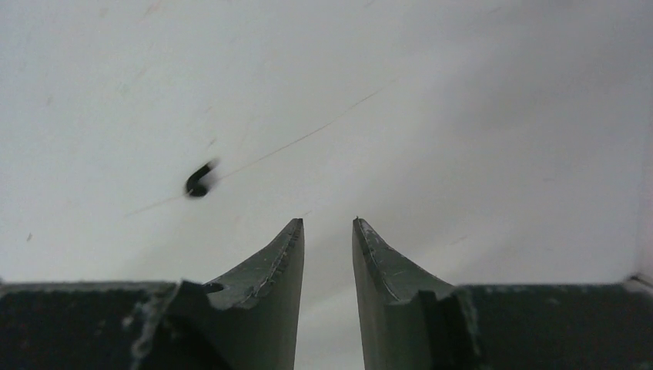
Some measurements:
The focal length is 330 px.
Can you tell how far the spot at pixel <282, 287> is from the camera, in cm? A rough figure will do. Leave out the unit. 8
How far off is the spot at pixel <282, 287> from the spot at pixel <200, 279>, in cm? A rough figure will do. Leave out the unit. 25
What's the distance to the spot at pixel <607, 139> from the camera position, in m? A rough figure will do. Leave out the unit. 0.42
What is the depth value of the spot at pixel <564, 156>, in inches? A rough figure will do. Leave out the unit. 16
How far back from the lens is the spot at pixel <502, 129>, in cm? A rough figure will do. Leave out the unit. 35
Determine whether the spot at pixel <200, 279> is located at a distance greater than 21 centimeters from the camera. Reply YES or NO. YES
